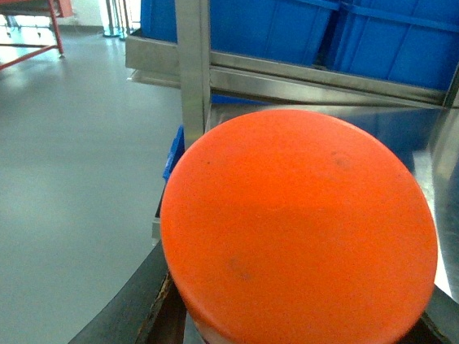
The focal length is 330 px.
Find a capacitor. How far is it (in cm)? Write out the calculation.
Pixel: (298, 231)
Opposite edges: (160, 226), (434, 226)
Apparent size = 434 - 160 = 274 px
Physical size: about 5.4 cm
Depth = focal length * physical size / apparent size = 330 * 5.4 / 274 = 6.5 cm
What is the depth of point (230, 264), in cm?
6.1
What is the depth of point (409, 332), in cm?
6.6
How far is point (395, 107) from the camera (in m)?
0.759
